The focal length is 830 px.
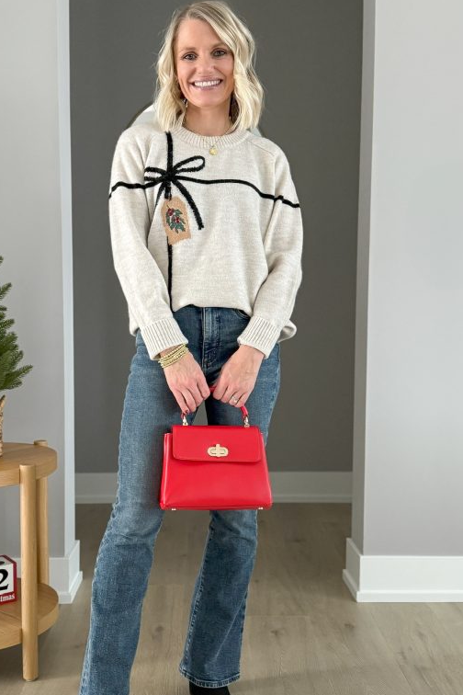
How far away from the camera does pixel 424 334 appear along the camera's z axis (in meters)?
2.49

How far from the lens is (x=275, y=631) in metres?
2.20

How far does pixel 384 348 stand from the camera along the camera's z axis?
2.48 m

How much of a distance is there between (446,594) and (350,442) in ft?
4.31

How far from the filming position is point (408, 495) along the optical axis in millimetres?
2496

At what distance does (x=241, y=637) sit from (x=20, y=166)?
1428mm

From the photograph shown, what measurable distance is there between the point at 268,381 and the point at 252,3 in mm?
2509

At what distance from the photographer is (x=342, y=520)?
3.38 meters

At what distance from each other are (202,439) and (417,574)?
129 cm

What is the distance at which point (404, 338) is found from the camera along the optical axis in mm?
2483

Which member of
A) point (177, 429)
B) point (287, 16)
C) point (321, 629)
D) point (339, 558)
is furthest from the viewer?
point (287, 16)

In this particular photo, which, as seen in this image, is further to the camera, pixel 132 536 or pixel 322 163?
pixel 322 163

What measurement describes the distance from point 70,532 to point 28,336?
61cm

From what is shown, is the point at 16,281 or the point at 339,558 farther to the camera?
the point at 339,558

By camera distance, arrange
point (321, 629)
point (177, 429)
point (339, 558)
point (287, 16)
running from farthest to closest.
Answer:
1. point (287, 16)
2. point (339, 558)
3. point (321, 629)
4. point (177, 429)

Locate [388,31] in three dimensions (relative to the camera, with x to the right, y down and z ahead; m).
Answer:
(0.45, -0.90, 2.44)

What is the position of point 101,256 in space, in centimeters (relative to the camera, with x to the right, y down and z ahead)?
(-57, -39, 362)

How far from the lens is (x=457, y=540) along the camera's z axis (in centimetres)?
250

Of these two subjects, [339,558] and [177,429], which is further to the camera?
[339,558]

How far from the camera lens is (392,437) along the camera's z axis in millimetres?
2491

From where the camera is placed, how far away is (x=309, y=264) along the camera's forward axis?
3.67 metres

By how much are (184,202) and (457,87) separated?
1.27 meters

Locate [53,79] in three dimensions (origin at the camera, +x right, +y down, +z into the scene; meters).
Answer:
(-0.50, -0.75, 2.35)
